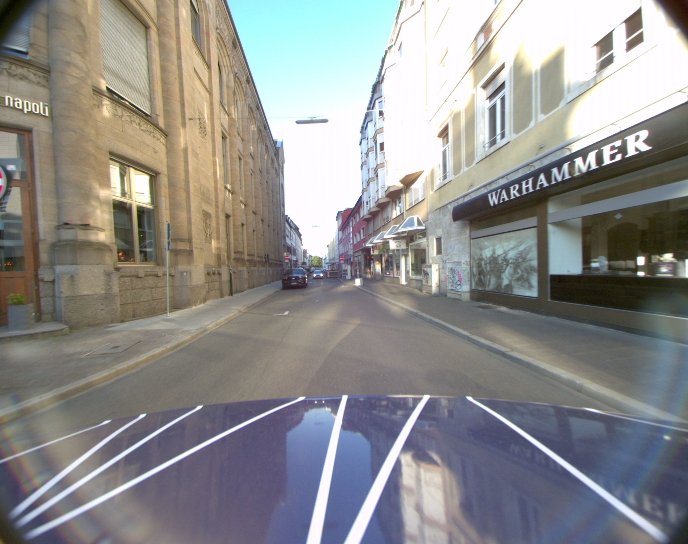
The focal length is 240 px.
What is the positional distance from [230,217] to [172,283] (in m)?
8.61

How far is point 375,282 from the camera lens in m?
22.0

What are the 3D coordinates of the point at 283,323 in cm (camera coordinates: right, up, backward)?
(-194, -155, -764)

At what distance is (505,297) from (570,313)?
2.02 m

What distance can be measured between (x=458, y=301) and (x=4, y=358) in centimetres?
1223

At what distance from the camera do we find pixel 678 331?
394cm

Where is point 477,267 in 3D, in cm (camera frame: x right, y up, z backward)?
(485, 25, -886)

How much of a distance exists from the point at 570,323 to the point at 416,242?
9.33 metres

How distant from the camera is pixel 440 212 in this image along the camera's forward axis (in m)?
11.3

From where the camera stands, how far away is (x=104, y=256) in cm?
711

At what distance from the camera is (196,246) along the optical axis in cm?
1069

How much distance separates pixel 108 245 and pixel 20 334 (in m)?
2.97

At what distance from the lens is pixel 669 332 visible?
13.2ft

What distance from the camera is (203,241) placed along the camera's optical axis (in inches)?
465

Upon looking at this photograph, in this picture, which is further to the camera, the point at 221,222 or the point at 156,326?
the point at 221,222

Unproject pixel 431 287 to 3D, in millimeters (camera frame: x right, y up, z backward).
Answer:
(4169, -605, -11736)

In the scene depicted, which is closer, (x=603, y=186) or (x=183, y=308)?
(x=603, y=186)

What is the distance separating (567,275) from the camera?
20.2ft

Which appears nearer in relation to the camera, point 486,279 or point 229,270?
point 486,279

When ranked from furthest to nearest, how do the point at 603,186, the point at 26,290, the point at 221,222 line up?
the point at 221,222, the point at 26,290, the point at 603,186

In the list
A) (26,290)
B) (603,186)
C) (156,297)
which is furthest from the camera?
(156,297)

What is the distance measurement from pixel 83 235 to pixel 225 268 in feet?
24.0

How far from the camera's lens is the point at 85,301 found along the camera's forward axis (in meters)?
6.63
